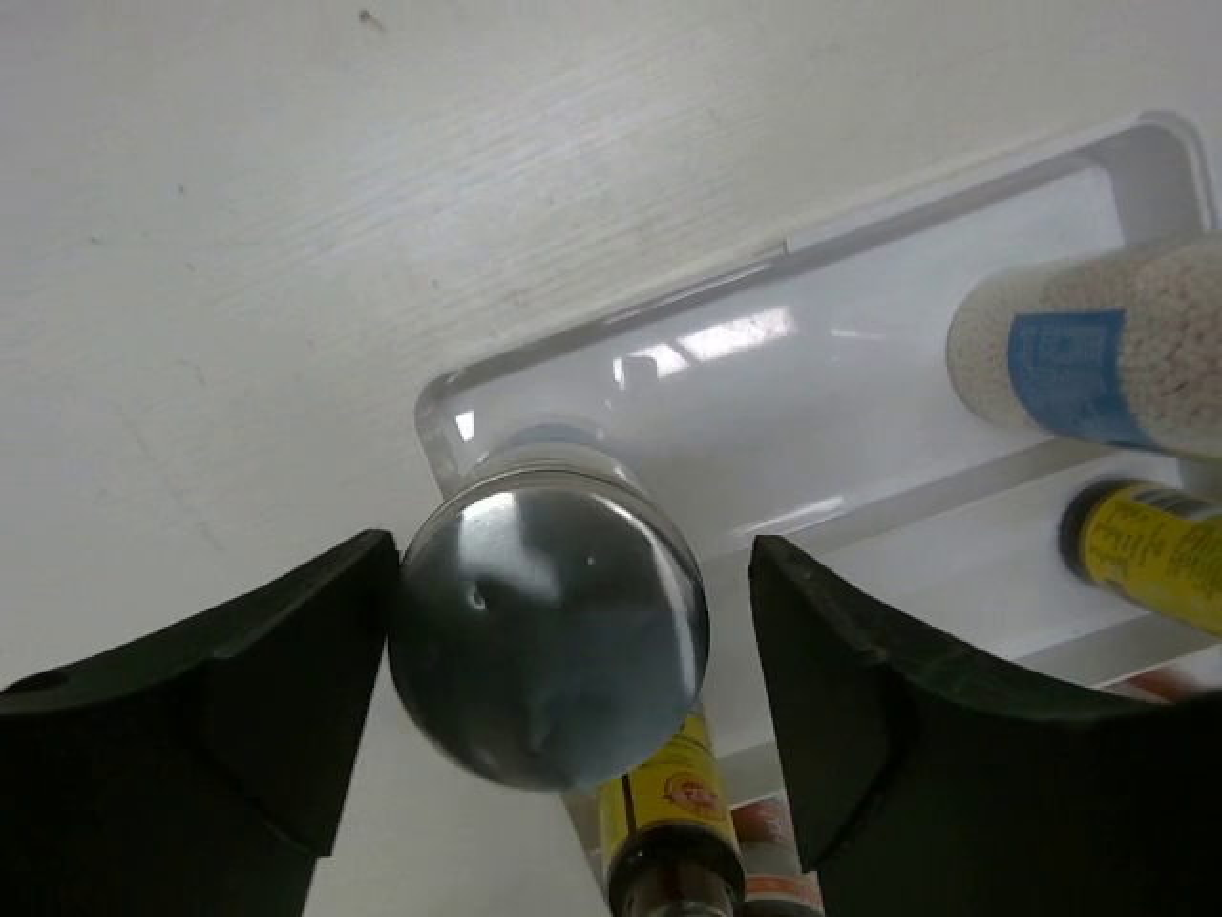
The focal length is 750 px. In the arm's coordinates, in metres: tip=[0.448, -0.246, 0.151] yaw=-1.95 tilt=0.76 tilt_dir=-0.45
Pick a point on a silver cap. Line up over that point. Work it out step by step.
Silver cap: pixel (548, 629)
Where the gripper would land: (569, 549)
Gap right in the picture ≈ -0.004 m
Gap up in the picture ≈ -0.007 m
Picture right, in the arm's axes = (cos(yaw), sin(yaw)) = (cos(-1.95), sin(-1.95)) = (-0.370, -0.929)
Picture up, in the arm's axes = (-sin(yaw), cos(yaw)) = (0.929, -0.370)
Move = gap right × picture right + gap up × picture up = -0.004 × (-0.370, -0.929) + (-0.007) × (0.929, -0.370) = (-0.005, 0.006) m
Goal = tip + move = (0.448, -0.246) + (-0.005, 0.006) = (0.443, -0.240) m
Length of the move = √((-0.005)² + 0.006²) = 0.008 m
Lined up already (within 0.02 m)? 0.008 < 0.02, so yes
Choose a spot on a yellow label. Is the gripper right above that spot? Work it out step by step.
Yellow label: pixel (1152, 539)
Where the gripper would land: (569, 549)
Gap right in the picture ≈ 0.193 m
Gap up in the picture ≈ -0.019 m
Picture right, in the arm's axes = (cos(yaw), sin(yaw)) = (cos(-1.95), sin(-1.95)) = (-0.370, -0.929)
Picture up, in the arm's axes = (-sin(yaw), cos(yaw)) = (0.929, -0.370)
Move = gap right × picture right + gap up × picture up = 0.193 × (-0.370, -0.929) + (-0.019) × (0.929, -0.370) = (-0.089, -0.172) m
Goal = tip + move = (0.448, -0.246) + (-0.089, -0.172) = (0.359, -0.418) m
Length of the move = √((-0.089)² + (-0.172)²) = 0.194 m
Lined up (within 0.02 m)? 0.194 ≥ 0.02, so no
